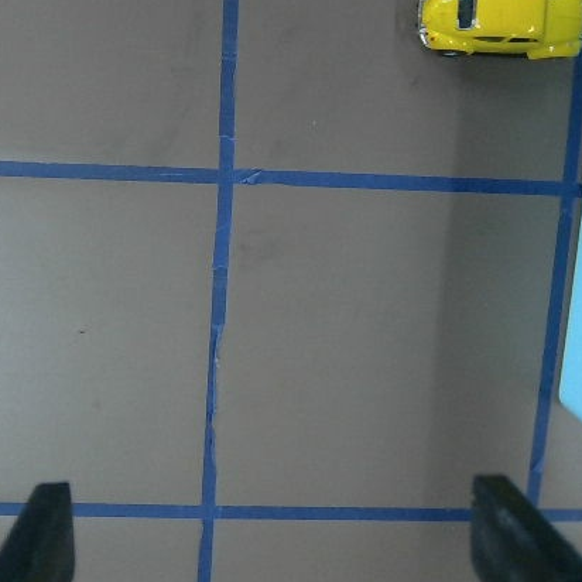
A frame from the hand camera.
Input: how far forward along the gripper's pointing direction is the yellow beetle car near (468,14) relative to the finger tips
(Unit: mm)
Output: 259 millimeters or so.
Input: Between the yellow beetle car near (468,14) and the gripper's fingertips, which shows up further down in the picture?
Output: In the picture, the gripper's fingertips appear further down.
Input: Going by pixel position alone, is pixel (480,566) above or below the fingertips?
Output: Pixel (480,566) appears below the fingertips in the shot.
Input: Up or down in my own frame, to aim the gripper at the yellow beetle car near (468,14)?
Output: Go up.
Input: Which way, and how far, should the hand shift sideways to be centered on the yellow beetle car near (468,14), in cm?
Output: 13.8 centimeters right.
